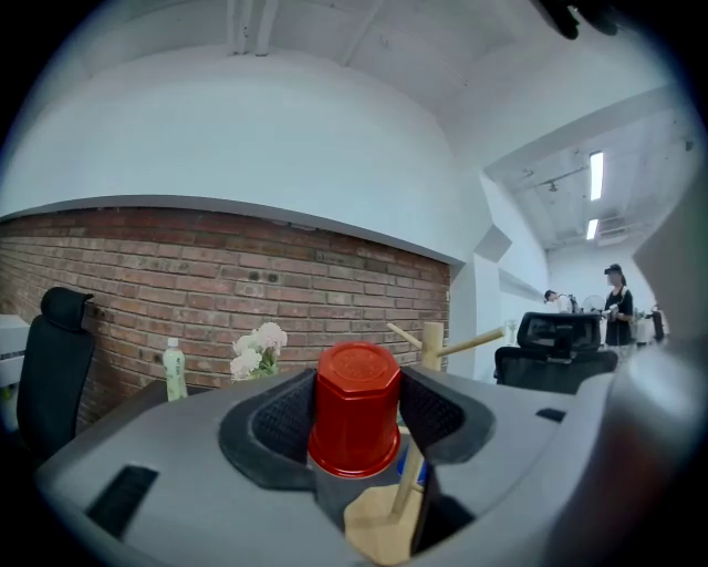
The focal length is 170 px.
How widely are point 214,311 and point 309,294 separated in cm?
37.6

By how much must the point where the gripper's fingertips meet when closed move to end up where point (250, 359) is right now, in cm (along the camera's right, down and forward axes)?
(-22.7, 10.5, 18.7)

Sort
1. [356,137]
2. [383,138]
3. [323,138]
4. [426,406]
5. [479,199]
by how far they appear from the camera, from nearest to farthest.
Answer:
[426,406], [323,138], [356,137], [383,138], [479,199]

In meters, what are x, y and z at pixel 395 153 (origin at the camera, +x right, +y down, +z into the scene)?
(0.229, -0.748, 0.802)

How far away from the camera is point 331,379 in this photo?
8.0 centimetres

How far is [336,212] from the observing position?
2.003ft

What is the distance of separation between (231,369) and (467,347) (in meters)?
0.413

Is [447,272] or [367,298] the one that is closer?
[367,298]

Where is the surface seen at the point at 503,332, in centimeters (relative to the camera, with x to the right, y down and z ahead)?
(11.1, 3.7, 9.8)

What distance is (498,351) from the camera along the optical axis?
0.550 metres

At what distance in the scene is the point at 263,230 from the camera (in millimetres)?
613

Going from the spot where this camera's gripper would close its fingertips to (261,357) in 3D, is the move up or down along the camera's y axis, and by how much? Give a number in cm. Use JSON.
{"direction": "down", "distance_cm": 11.1}

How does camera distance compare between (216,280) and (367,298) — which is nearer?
(216,280)

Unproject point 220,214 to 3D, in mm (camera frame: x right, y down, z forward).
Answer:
(-547, -281, 539)

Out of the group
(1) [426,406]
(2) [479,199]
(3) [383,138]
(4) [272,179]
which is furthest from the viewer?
(2) [479,199]

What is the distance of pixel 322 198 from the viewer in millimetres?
590

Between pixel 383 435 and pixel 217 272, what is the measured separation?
71.1cm

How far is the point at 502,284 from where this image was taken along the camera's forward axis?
1.487 m

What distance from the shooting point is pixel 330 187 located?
60.8 cm

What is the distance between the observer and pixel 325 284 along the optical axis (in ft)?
2.304

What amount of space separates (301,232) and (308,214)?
0.443ft

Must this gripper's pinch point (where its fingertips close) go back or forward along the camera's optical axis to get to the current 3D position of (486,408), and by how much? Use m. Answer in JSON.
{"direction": "back", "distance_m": 0.070}

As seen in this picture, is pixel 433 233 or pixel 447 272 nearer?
pixel 433 233

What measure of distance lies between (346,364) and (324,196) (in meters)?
0.643

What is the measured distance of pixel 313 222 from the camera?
0.618 metres

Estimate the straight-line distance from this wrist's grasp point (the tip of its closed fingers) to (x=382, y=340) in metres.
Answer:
0.723

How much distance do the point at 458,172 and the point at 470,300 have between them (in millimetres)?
972
